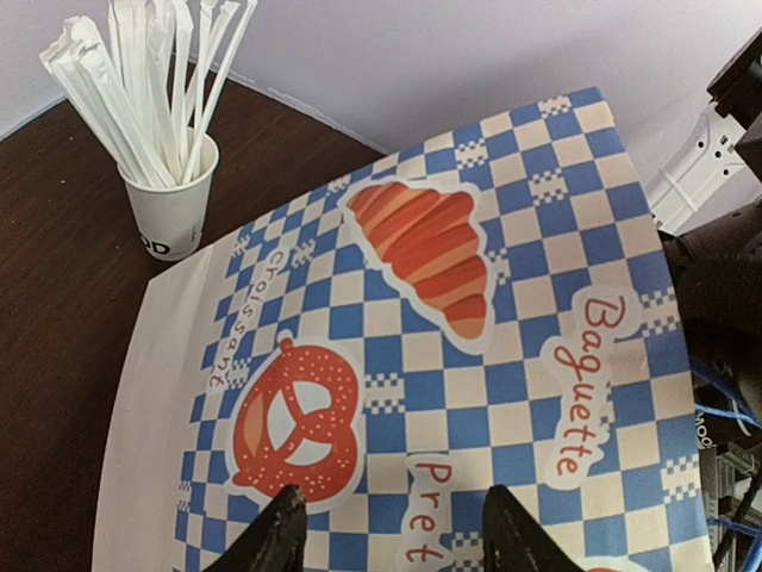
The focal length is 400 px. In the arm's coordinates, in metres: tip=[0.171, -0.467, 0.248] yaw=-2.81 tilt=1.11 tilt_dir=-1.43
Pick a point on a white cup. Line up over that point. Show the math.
White cup: pixel (170, 215)
Where the gripper would land: (289, 535)
Gap right in the image ~ -0.146 m
Gap up in the image ~ 0.218 m
Image right, in the arm's axes = (cos(yaw), sin(yaw)) = (cos(-2.81), sin(-2.81)) = (-0.946, -0.326)
Image up, in the arm's axes = (-sin(yaw), cos(yaw)) = (0.326, -0.946)
Move = gap right * image right + gap up * image up = -0.146 * (-0.946, -0.326) + 0.218 * (0.326, -0.946) = (0.209, -0.159) m
New position = tip + move = (0.171, -0.467) + (0.209, -0.159) = (0.380, -0.626) m
Length of the move = sqrt(0.209**2 + (-0.159)**2) = 0.263 m
Lined up already (within 0.02 m)? 0.263 >= 0.02, so no
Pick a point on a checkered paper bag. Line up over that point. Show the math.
Checkered paper bag: pixel (393, 381)
Where the gripper would land: (289, 535)
Gap right in the image ~ 0.004 m
Gap up in the image ~ 0.042 m
Image right, in the arm's axes = (cos(yaw), sin(yaw)) = (cos(-2.81), sin(-2.81)) = (-0.946, -0.326)
Image up, in the arm's axes = (-sin(yaw), cos(yaw)) = (0.326, -0.946)
Move = gap right * image right + gap up * image up = 0.004 * (-0.946, -0.326) + 0.042 * (0.326, -0.946) = (0.010, -0.041) m
New position = tip + move = (0.171, -0.467) + (0.010, -0.041) = (0.181, -0.508) m
Length of the move = sqrt(0.010**2 + (-0.041)**2) = 0.042 m
Lined up already (within 0.02 m)? 0.042 >= 0.02, so no
